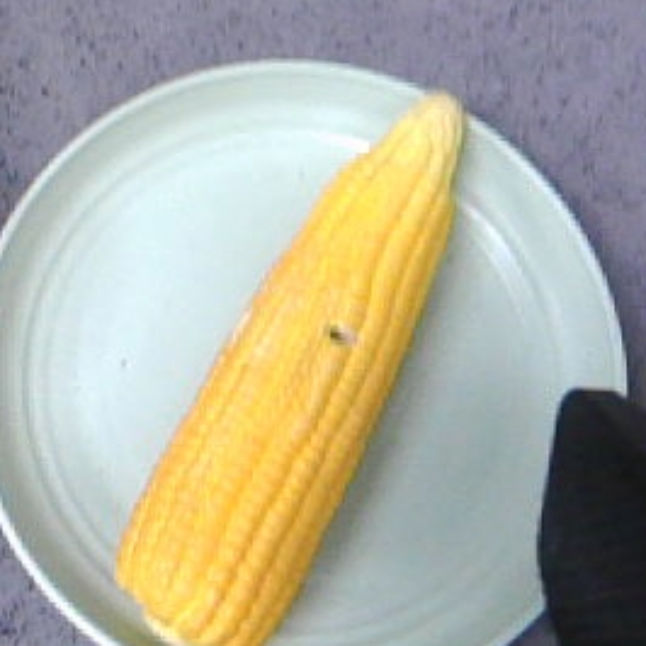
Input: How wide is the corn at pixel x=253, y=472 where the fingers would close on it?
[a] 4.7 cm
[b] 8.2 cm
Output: [a] 4.7 cm
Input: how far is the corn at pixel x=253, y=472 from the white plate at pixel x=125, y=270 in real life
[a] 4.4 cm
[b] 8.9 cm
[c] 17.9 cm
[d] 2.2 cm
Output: [b] 8.9 cm
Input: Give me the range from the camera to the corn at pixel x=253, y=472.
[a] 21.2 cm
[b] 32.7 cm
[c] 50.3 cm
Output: [b] 32.7 cm
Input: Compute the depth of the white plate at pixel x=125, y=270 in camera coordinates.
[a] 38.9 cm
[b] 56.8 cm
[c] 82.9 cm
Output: [a] 38.9 cm
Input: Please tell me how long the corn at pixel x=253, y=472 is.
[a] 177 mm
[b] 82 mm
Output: [a] 177 mm
